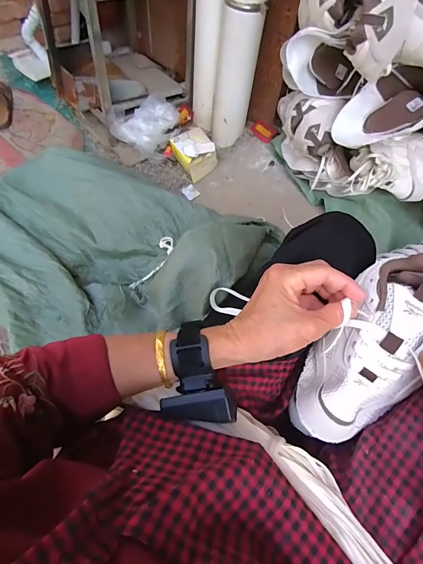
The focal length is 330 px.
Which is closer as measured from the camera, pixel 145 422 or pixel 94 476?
pixel 94 476

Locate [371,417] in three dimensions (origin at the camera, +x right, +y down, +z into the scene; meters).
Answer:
(0.172, 0.146, 0.360)

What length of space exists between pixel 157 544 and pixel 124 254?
26.45 inches

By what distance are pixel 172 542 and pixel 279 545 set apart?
3.71 inches

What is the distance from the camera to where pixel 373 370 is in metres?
0.328

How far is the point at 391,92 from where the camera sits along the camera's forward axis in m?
0.737

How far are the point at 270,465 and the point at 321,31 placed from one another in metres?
0.772

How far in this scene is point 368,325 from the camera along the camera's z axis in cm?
32.7

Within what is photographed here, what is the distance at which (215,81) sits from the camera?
1.041 m

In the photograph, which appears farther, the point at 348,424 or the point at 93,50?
the point at 93,50

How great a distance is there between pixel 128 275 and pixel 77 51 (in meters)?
0.884

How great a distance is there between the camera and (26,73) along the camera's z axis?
4.104 feet

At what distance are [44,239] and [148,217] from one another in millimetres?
255

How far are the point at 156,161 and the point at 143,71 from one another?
0.435m

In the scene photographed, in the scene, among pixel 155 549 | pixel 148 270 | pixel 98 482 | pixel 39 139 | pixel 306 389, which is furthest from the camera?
pixel 39 139

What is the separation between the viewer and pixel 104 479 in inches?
9.03

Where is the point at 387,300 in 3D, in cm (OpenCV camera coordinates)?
(17.3, 1.8, 33.0)

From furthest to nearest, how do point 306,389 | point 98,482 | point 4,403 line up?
point 306,389, point 4,403, point 98,482

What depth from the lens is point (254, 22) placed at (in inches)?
33.44

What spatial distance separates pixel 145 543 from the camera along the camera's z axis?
0.193 meters

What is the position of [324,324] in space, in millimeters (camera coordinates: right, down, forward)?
(102, 38, 302)

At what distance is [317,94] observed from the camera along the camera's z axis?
79.3 cm

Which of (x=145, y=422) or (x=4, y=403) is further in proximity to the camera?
(x=145, y=422)
